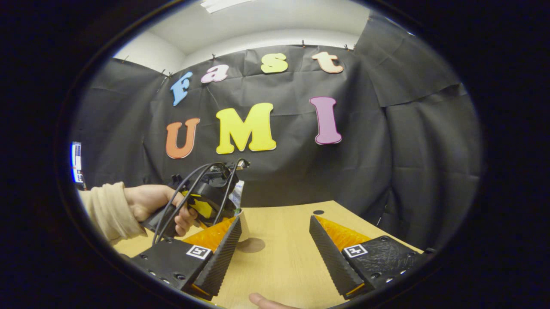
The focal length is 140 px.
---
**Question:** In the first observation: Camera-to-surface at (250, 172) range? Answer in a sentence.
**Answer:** The scene depth at the surface at (250, 172) is 748 mm.

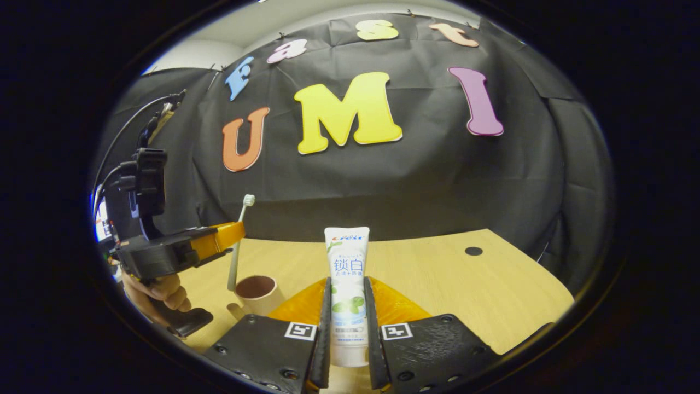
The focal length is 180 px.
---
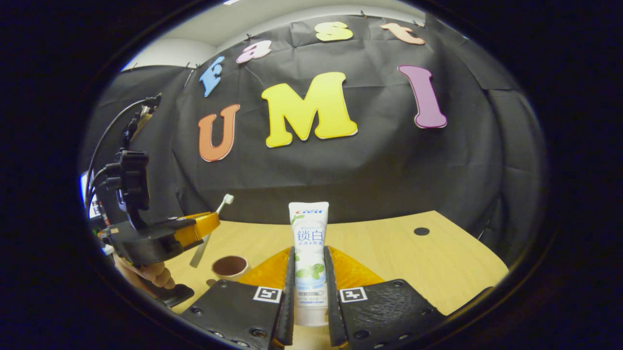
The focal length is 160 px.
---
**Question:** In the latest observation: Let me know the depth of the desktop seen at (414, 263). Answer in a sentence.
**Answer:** The camera is separated from the desktop seen at (414, 263) by 253 mm.

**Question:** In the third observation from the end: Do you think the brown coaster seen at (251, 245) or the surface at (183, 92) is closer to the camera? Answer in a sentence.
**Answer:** The brown coaster seen at (251, 245) and the surface at (183, 92) differ in depth, and the closer of them is the brown coaster seen at (251, 245).

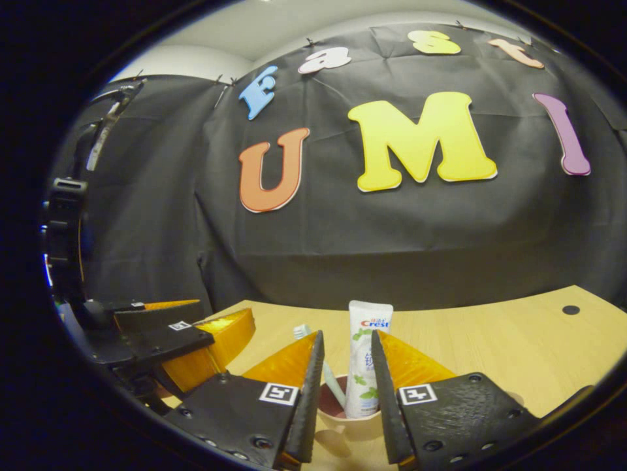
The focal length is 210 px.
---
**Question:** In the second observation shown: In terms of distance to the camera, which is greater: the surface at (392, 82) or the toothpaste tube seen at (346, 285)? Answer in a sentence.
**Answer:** From the camera's viewpoint, the farther of the surface at (392, 82) and the toothpaste tube seen at (346, 285) is the surface at (392, 82).

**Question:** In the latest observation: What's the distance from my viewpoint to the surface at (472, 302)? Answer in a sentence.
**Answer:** The camera sees the surface at (472, 302) at a depth of 392 mm.

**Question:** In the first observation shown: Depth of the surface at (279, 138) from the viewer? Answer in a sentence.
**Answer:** From where the picture was taken, the surface at (279, 138) is about 736 mm away.

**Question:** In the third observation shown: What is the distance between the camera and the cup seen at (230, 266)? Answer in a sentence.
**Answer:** The depth of the cup seen at (230, 266) is 242 mm.

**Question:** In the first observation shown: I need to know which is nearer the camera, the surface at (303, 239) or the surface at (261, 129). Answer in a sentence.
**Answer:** Looking at the surface at (303, 239) and the surface at (261, 129), what sits nearer the lens is the surface at (303, 239).

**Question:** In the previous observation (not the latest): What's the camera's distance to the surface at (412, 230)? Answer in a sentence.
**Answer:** Seen from the camera, the surface at (412, 230) lies at a depth of 402 mm.

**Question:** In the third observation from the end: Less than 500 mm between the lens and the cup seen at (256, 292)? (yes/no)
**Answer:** Yes

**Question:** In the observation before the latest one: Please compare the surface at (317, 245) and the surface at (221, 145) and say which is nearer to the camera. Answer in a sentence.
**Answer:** Between the surface at (317, 245) and the surface at (221, 145), the one more in the foreground is the surface at (317, 245).

